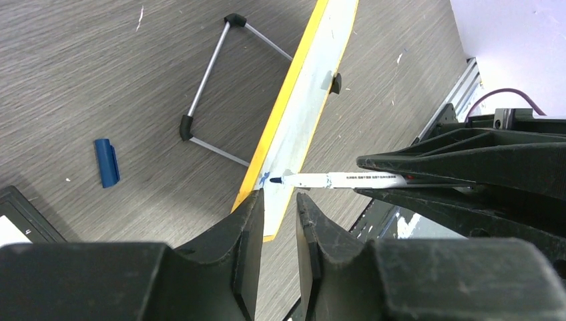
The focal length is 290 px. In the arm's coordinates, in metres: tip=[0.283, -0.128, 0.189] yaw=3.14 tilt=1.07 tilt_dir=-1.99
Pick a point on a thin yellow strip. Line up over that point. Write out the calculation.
Thin yellow strip: at (256, 164)
Going straight down, the gripper lands at: (177, 187)
Offset right in the image ≈ -0.009 m (measured parallel to the ground, though from here the point appears right of the landing spot)
Offset up in the image ≈ 0.017 m
Image right, in the arm's axes = (cos(yaw), sin(yaw)) = (cos(3.14), sin(3.14)) = (-1.000, 0.002)
Image up, in the arm's axes = (-sin(yaw), cos(yaw)) = (-0.002, -1.000)
Move = offset right × image right + offset up × image up = -0.009 × (-1.000, 0.002) + 0.017 × (-0.002, -1.000) = (0.009, -0.017) m
New position = tip + move = (0.283, -0.128) + (0.009, -0.017) = (0.292, -0.145) m
Length of the move = √(0.009² + (-0.017)²) = 0.019 m
Already lined up (within 0.02 m)? 0.019 < 0.02, so yes
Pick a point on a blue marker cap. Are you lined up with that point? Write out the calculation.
Blue marker cap: at (107, 160)
Going straight down, the gripper lands at: (177, 187)
Offset right in the image ≈ -0.064 m
Offset up in the image ≈ 0.025 m
Image right, in the arm's axes = (cos(yaw), sin(yaw)) = (cos(3.14), sin(3.14)) = (-1.000, 0.002)
Image up, in the arm's axes = (-sin(yaw), cos(yaw)) = (-0.002, -1.000)
Move = offset right × image right + offset up × image up = -0.064 × (-1.000, 0.002) + 0.025 × (-0.002, -1.000) = (0.064, -0.025) m
New position = tip + move = (0.283, -0.128) + (0.064, -0.025) = (0.347, -0.153) m
Length of the move = √(0.064² + (-0.025)²) = 0.069 m
Lined up (within 0.02 m)? 0.069 ≥ 0.02, so no
